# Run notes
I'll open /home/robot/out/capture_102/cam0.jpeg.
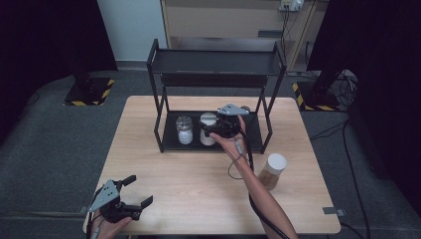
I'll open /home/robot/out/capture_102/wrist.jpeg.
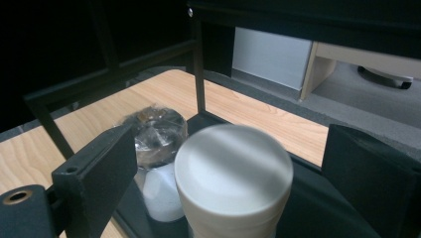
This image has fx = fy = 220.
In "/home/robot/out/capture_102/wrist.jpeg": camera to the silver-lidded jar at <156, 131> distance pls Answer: 16.4 centimeters
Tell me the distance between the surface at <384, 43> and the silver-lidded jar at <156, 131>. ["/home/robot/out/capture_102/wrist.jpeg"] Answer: 17.7 centimeters
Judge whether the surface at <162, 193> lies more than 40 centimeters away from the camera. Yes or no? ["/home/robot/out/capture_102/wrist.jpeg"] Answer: No
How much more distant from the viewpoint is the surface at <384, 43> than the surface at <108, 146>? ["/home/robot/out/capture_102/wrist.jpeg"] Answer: 7.6 centimeters
